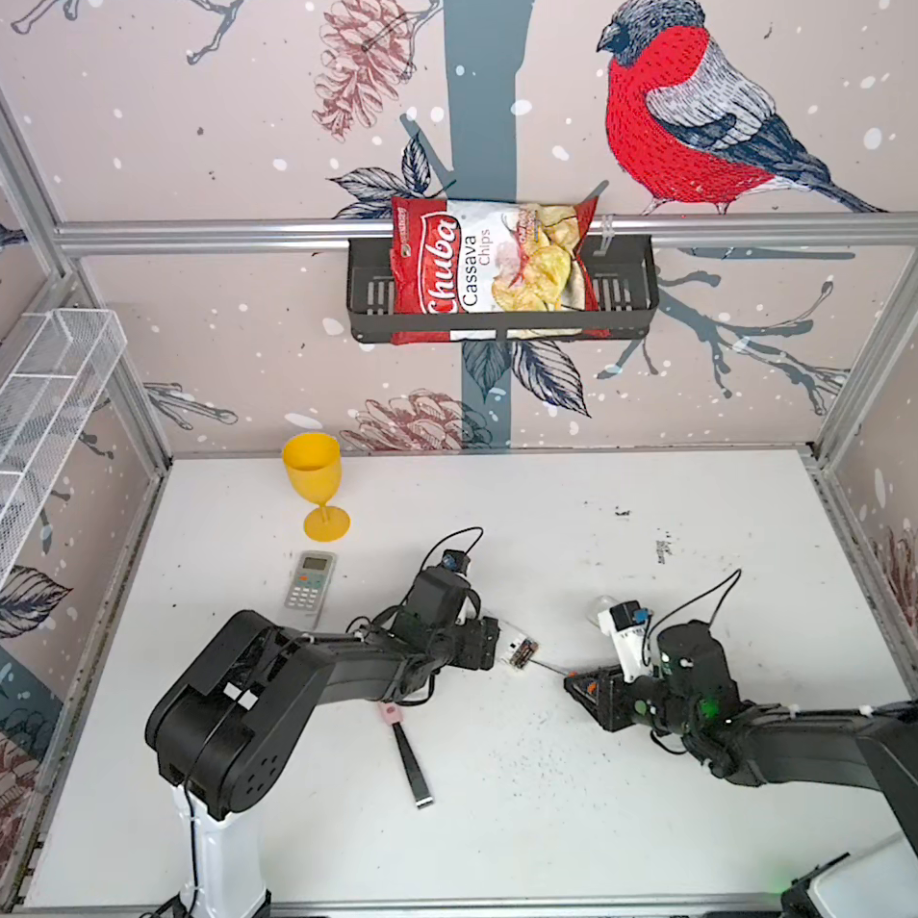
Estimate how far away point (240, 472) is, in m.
1.234
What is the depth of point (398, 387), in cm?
118.7
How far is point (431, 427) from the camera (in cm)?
124.4
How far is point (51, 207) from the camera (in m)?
0.920
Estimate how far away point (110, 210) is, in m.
0.937
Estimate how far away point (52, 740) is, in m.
0.954
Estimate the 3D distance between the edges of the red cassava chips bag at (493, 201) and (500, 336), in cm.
16.3
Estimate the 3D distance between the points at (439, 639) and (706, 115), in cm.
72.7
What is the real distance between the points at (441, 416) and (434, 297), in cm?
35.7
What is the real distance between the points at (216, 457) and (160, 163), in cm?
50.8
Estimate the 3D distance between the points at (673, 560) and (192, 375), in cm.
82.6
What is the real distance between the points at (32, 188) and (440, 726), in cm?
86.2
